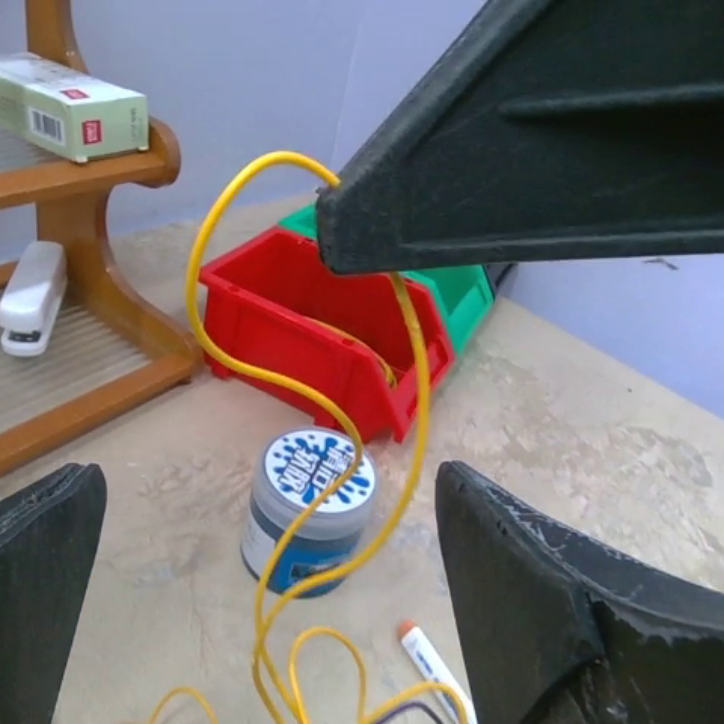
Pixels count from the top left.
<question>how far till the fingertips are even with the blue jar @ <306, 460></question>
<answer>roughly 11.3 centimetres</answer>
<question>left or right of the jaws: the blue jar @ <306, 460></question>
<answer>right</answer>
